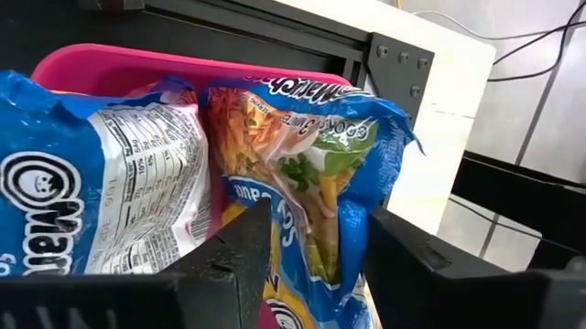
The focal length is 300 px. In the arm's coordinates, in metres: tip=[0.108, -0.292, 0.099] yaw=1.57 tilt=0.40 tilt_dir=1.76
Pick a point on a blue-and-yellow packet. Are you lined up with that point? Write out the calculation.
Blue-and-yellow packet: at (311, 183)
Going straight down, the gripper lands at: (320, 215)
Error right in the image ≈ -0.007 m
Error up in the image ≈ 0.016 m
Image right, in the arm's axes = (cos(yaw), sin(yaw)) = (cos(1.57), sin(1.57)) = (0.001, 1.000)
Image up, in the arm's axes = (-sin(yaw), cos(yaw)) = (-1.000, 0.001)
Move = error right × image right + error up × image up = -0.007 × (0.001, 1.000) + 0.016 × (-1.000, 0.001) = (-0.016, -0.007) m
Target = tip + move = (0.108, -0.292) + (-0.016, -0.007) = (0.092, -0.299) m
Distance to move = √((-0.016)² + (-0.007)²) = 0.017 m
Lined up (within 0.02 m)? 0.017 < 0.02, so yes
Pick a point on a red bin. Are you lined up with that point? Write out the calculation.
Red bin: at (137, 68)
Going straight down, the gripper lands at: (320, 215)
Error right in the image ≈ -0.057 m
Error up in the image ≈ 0.052 m
Image right, in the arm's axes = (cos(yaw), sin(yaw)) = (cos(1.57), sin(1.57)) = (0.001, 1.000)
Image up, in the arm's axes = (-sin(yaw), cos(yaw)) = (-1.000, 0.001)
Move = error right × image right + error up × image up = -0.057 × (0.001, 1.000) + 0.052 × (-1.000, 0.001) = (-0.052, -0.057) m
Target = tip + move = (0.108, -0.292) + (-0.052, -0.057) = (0.056, -0.349) m
Distance to move = √((-0.052)² + (-0.057)²) = 0.077 m
Lined up (within 0.02 m)? 0.077 ≥ 0.02, so no
